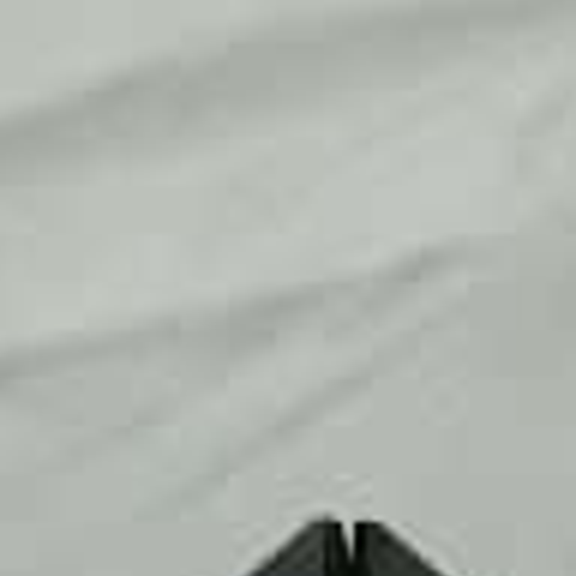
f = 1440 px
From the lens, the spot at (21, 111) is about 29.4 cm away.
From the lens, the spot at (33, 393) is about 29.3 cm away.
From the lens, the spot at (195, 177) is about 31.3 cm away.
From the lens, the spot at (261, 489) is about 31.8 cm away.
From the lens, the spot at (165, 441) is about 30.7 cm away.
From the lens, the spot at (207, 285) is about 31.3 cm away.
